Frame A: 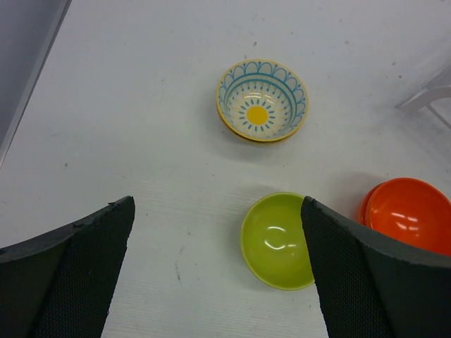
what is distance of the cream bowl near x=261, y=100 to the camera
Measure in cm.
Looks like 40.4 centimetres.

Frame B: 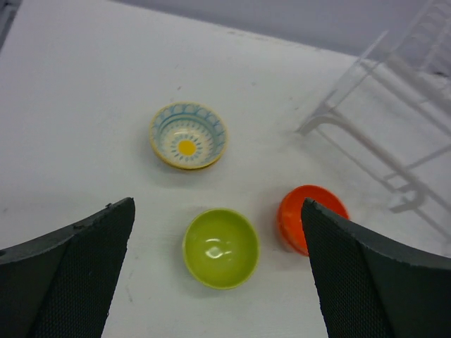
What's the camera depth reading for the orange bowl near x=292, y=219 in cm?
46.7 centimetres or so.

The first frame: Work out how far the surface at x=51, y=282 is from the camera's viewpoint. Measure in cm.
It's 8.1 centimetres away.

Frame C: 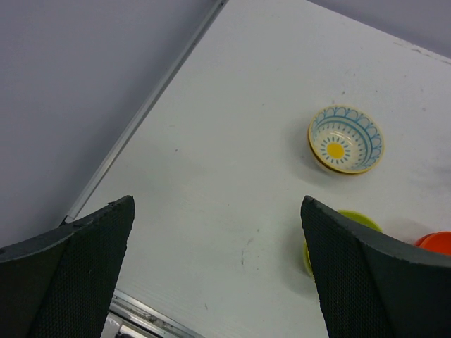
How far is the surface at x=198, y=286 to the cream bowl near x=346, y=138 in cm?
~34.5 centimetres

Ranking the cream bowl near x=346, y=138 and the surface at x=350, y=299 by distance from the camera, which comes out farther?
Farther: the cream bowl near x=346, y=138

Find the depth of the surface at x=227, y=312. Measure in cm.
Estimated at 39.3 centimetres.

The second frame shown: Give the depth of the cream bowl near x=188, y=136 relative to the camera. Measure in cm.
The camera is 47.8 centimetres from the cream bowl near x=188, y=136.

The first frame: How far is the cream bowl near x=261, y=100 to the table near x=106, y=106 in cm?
Looks like 22.8 centimetres.

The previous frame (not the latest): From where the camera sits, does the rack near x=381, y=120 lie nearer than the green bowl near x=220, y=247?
no

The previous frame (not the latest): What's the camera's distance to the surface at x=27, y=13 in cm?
Approximately 51.3 centimetres.

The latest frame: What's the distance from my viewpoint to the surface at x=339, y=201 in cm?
The camera is 46.2 centimetres from the surface at x=339, y=201.

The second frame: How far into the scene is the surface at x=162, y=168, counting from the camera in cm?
About 46.4 centimetres.

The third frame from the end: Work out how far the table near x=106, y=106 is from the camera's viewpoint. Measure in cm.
Depth: 40.0 centimetres.

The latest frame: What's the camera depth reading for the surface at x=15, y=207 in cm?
The surface at x=15, y=207 sits about 36.3 centimetres away.

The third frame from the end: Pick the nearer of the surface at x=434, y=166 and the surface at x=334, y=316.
I'd say the surface at x=334, y=316.

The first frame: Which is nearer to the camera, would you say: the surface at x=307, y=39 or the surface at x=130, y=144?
Going with the surface at x=130, y=144.

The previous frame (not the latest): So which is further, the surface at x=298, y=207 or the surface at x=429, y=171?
The more distant is the surface at x=429, y=171.

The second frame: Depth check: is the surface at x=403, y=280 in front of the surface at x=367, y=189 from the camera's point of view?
yes

